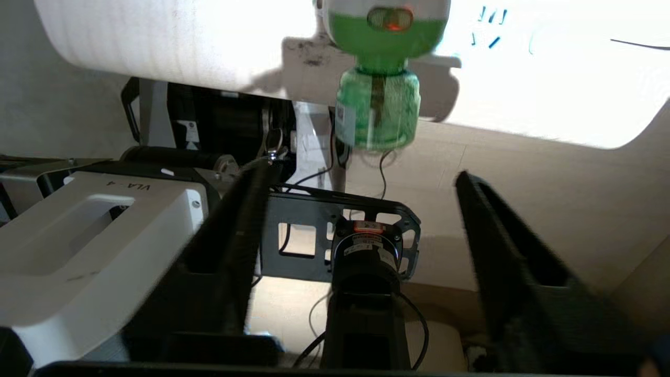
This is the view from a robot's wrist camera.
Relative to the camera, pixel column 286, row 66 sits at a depth of 269 millimeters.
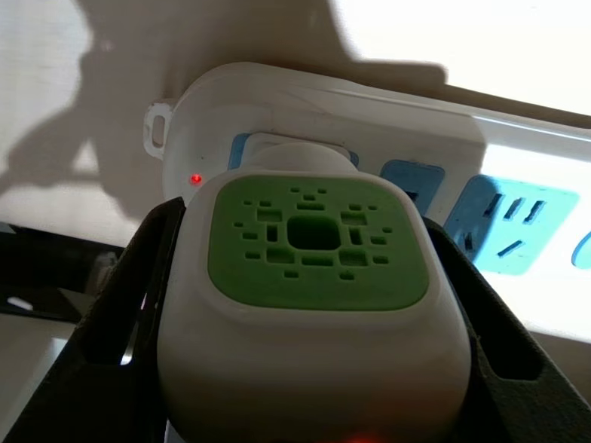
Relative to the camera, pixel column 117, row 142 sits at a depth of 188 millimeters.
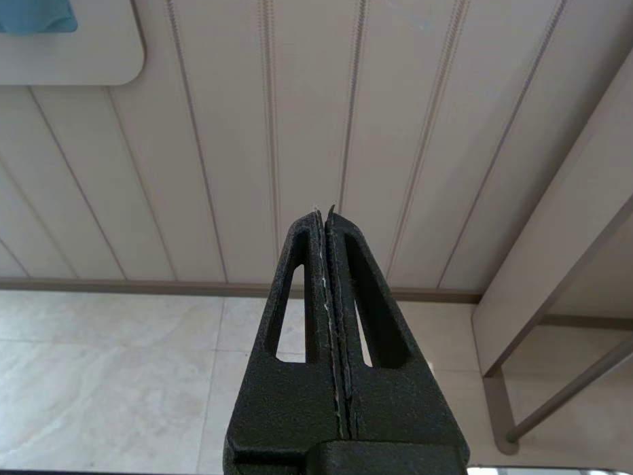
Relative to the camera, pixel column 203, row 79 sits at a depth of 578 millimeters.
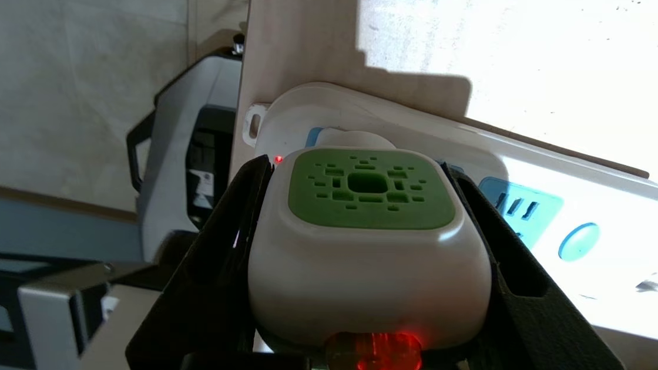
Relative to the camera, pixel column 454, row 272 sits at a depth of 73 millimeters.
